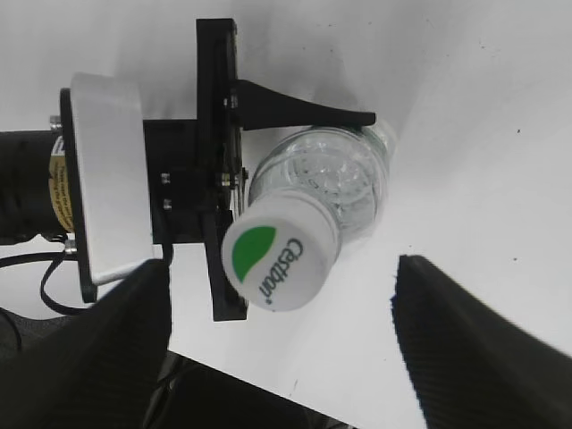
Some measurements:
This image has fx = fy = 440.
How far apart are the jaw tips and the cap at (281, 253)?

Approximately 10 mm.

